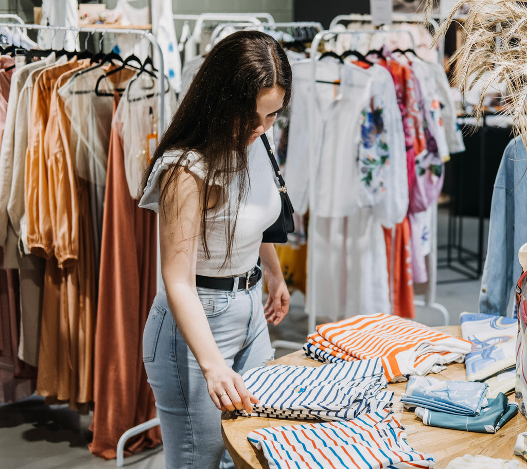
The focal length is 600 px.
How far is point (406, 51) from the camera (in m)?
3.387
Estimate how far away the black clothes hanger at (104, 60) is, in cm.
231.8
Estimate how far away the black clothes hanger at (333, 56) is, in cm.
310.0
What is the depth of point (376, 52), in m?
3.215
